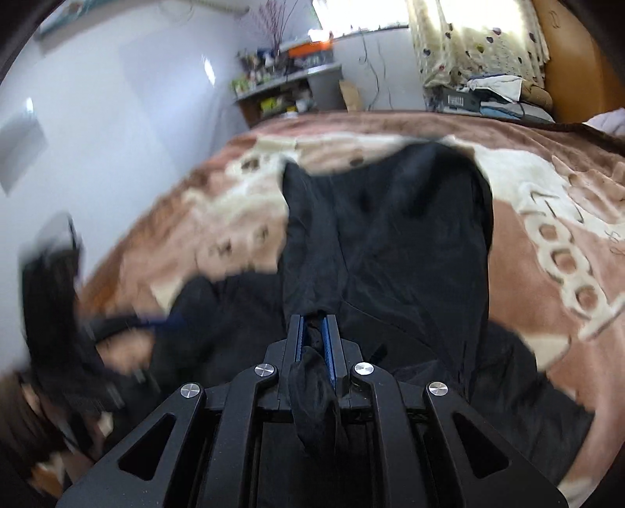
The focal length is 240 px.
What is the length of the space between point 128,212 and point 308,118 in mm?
1150

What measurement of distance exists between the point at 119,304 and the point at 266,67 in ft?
6.164

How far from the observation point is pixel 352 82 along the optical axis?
1370 mm

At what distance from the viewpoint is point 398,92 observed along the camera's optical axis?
127.9 centimetres

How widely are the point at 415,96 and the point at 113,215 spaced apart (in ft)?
6.744

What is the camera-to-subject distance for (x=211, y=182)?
0.692 m

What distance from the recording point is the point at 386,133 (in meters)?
0.642

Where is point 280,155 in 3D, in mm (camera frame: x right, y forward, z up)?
(-98, 715, 344)

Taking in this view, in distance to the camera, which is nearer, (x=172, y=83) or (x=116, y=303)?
(x=116, y=303)

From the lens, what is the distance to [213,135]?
1452 mm

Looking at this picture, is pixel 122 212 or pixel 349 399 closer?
pixel 349 399

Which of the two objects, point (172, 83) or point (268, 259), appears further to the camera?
point (172, 83)

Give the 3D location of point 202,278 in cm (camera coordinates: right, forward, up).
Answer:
(-14.9, 30.7, -2.2)

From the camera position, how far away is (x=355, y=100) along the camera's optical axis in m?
1.394

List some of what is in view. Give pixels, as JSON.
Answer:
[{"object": "white wall", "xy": [98, 137]}]

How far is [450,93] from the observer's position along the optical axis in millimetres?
925

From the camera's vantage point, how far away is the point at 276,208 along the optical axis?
0.497 m

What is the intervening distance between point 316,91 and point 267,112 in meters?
0.435
